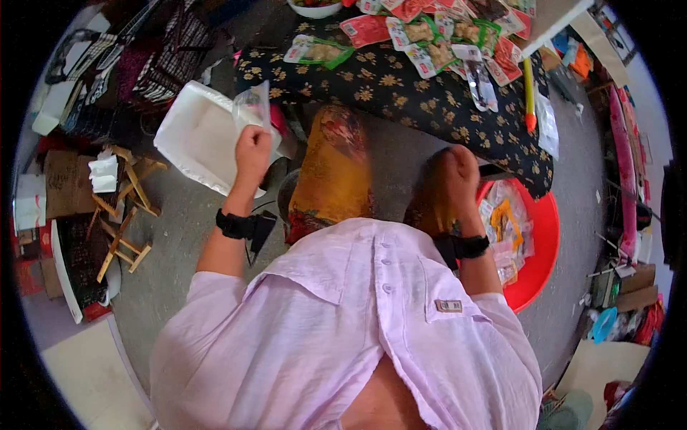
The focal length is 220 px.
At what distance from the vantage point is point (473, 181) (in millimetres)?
314

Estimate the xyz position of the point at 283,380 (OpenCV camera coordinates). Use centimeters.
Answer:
(-4.5, 12.0, 12.1)

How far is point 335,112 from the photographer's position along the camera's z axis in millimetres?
382

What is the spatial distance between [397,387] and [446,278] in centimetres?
14.4

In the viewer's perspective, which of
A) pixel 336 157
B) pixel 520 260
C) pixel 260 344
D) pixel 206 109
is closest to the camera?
pixel 260 344

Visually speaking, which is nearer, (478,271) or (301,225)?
(478,271)

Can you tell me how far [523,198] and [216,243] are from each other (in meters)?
1.220

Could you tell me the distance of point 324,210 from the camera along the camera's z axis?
1.328 feet

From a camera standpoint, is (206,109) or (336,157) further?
(206,109)

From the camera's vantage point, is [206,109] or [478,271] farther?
[206,109]

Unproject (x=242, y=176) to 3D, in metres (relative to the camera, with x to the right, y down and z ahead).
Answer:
(-0.154, -0.058, 0.300)

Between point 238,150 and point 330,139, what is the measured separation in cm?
16.7

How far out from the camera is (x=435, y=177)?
431 millimetres

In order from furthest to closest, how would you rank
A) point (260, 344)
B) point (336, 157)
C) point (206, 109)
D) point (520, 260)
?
point (520, 260) → point (206, 109) → point (336, 157) → point (260, 344)

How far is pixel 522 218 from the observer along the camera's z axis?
826mm

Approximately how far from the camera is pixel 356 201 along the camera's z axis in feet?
1.391

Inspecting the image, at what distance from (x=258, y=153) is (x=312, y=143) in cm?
12.4

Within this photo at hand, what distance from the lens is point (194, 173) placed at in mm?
456

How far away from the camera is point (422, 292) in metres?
0.211

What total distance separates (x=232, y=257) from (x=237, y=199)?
10.0 cm

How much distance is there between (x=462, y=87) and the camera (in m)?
0.361

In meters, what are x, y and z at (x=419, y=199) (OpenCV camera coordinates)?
(0.165, -0.035, 0.467)

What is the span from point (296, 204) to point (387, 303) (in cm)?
28.3
